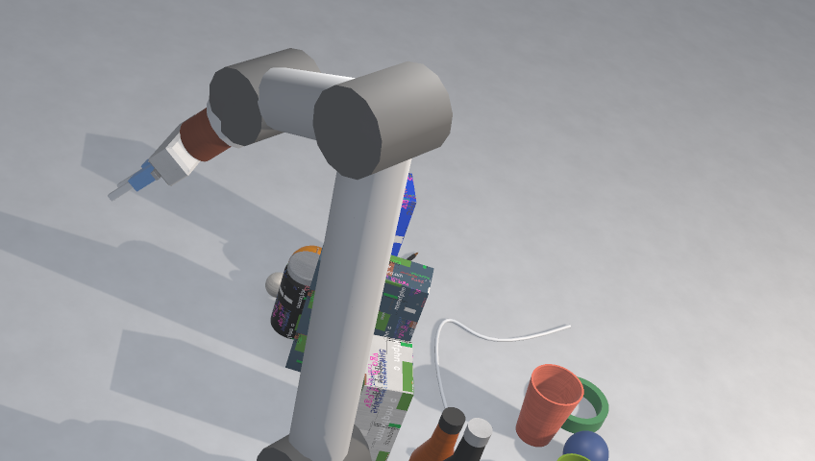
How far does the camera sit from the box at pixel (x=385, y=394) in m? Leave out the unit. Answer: 1.7
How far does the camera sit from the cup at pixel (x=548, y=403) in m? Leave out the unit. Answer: 1.8
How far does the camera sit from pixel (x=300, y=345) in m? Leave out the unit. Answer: 1.9
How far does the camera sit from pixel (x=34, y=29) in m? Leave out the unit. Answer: 2.4
